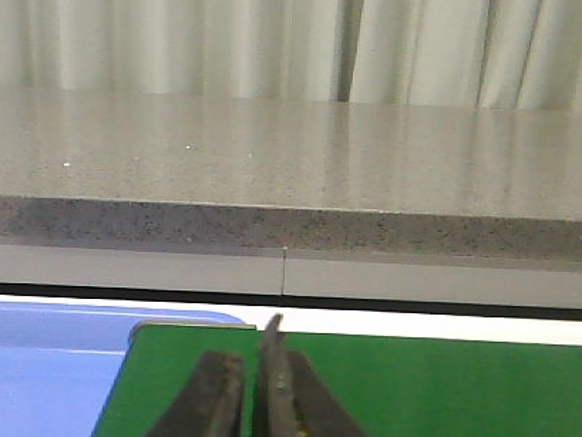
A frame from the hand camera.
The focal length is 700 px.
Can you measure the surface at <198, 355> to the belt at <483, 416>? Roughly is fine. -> Approx. 16 cm.
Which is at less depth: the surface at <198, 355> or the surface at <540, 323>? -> The surface at <198, 355>.
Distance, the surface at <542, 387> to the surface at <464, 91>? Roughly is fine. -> Approx. 87 cm.
